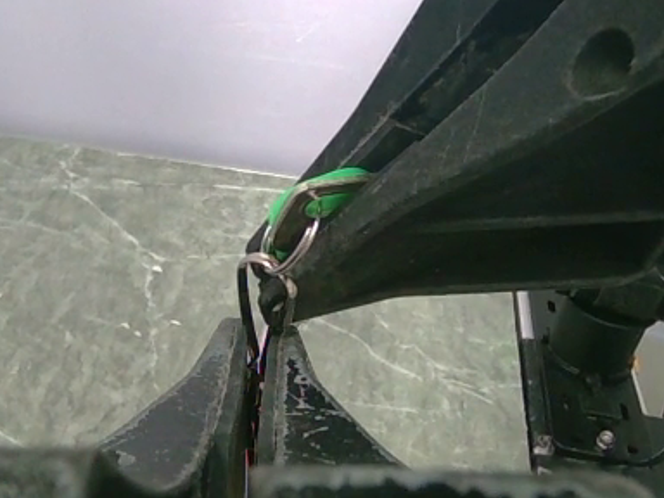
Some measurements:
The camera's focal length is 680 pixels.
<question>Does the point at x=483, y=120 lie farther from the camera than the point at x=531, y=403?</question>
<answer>No.</answer>
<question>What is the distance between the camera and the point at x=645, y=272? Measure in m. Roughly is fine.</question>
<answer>~0.14 m.</answer>
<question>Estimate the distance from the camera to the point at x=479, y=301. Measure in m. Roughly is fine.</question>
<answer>~0.61 m.</answer>
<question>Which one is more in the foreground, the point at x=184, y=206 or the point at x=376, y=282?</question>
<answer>The point at x=376, y=282.</answer>
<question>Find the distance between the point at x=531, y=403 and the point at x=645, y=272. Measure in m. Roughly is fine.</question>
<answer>~0.40 m.</answer>
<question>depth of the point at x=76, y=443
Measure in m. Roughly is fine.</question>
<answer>~0.44 m.</answer>
